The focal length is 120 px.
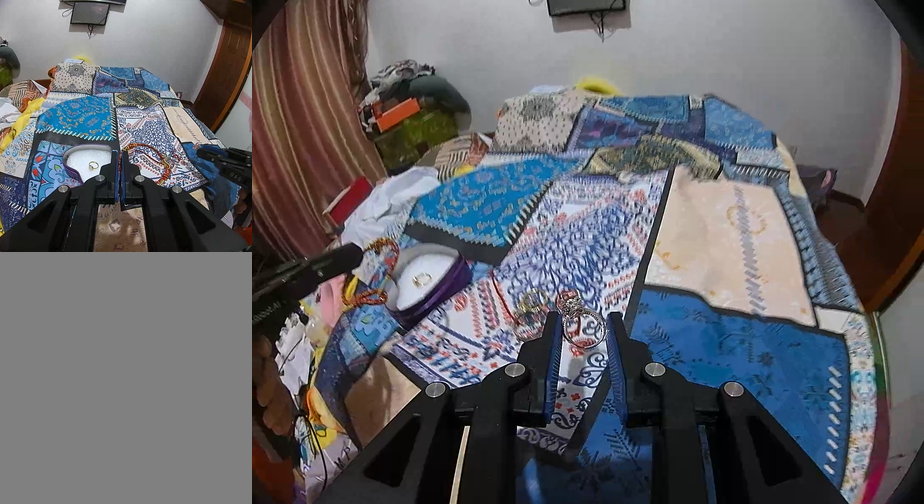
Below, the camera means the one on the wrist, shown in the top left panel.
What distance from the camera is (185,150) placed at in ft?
0.880

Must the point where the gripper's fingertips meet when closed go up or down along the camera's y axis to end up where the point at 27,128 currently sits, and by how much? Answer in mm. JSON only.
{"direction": "up", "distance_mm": 27}

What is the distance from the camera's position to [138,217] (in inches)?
5.36

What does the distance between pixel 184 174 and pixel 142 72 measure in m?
0.811

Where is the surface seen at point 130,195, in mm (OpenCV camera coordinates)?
(3, 43, 65)

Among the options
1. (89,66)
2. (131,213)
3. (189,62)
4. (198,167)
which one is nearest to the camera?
(131,213)

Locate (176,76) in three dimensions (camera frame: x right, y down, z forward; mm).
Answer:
(826, -806, 1714)

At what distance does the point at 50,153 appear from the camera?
219mm

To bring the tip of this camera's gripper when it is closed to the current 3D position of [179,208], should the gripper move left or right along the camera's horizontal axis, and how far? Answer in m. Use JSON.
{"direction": "right", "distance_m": 0.036}

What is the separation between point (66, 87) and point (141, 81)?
1.600 feet

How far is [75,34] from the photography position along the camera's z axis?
3.208ft

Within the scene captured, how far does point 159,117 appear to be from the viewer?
342 millimetres

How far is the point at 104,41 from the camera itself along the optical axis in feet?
3.759

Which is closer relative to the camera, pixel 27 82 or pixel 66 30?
pixel 27 82

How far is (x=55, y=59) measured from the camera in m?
1.101

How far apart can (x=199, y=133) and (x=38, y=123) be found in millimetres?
520

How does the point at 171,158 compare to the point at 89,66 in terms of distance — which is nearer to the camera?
the point at 171,158

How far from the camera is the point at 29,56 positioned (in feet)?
3.035

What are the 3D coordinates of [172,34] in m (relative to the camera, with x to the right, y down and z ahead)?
(0.672, -1.262, 1.206)

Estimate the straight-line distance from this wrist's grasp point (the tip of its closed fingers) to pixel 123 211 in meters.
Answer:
0.090

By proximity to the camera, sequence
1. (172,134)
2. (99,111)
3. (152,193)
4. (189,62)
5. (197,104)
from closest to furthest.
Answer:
(152,193) → (172,134) → (99,111) → (189,62) → (197,104)

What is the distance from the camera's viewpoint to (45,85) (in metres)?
0.760

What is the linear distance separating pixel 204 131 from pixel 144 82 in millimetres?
511

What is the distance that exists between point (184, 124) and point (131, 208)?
362mm

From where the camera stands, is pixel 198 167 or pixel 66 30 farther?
pixel 66 30

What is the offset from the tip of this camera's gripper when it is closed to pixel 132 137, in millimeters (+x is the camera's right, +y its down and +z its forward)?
(22, -3, 180)

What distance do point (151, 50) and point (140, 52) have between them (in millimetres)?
150
